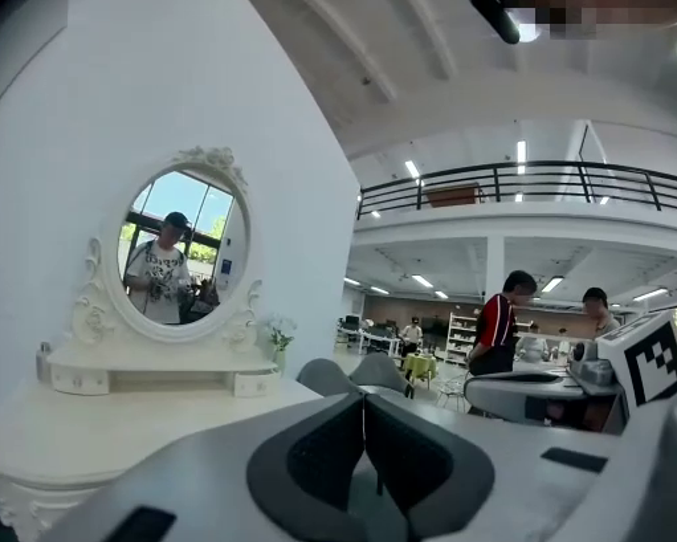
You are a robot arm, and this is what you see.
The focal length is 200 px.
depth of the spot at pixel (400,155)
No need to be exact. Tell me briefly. It's about 4.9 m away.
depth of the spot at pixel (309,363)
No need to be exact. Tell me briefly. It's about 1.1 m away.
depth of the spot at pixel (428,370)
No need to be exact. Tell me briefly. It's about 3.5 m away.
